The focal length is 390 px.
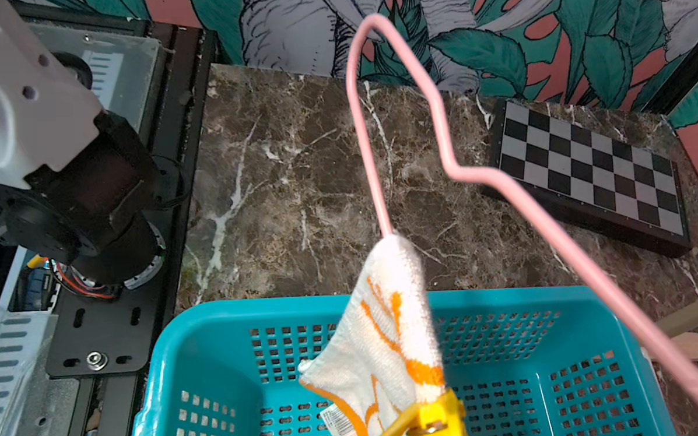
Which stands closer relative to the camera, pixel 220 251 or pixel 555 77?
pixel 220 251

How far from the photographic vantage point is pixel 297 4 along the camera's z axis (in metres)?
0.547

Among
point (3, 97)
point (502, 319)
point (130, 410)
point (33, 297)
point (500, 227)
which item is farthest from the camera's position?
point (500, 227)

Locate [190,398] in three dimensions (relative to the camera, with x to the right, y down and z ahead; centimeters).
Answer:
(-9.8, 10.8, 26.0)

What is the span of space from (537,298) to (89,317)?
0.367 m

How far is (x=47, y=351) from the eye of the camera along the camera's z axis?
35.0 centimetres

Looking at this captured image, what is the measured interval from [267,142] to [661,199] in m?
0.503

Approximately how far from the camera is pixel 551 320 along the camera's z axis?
308 millimetres

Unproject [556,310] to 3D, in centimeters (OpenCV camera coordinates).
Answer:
(17.2, 7.2, 29.4)

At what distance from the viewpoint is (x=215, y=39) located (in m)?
0.579

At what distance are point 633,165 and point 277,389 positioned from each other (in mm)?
515

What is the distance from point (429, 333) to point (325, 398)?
0.238 metres

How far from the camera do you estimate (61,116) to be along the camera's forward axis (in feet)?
0.846

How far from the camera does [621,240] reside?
0.452m

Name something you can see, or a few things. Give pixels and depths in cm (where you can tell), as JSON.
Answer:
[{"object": "yellow clothespin", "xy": [417, 433]}, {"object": "chessboard", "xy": [589, 178], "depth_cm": 46.5}]

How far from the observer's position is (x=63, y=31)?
55.0 centimetres

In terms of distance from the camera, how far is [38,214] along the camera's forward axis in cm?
27.0

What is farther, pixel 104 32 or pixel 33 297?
pixel 104 32
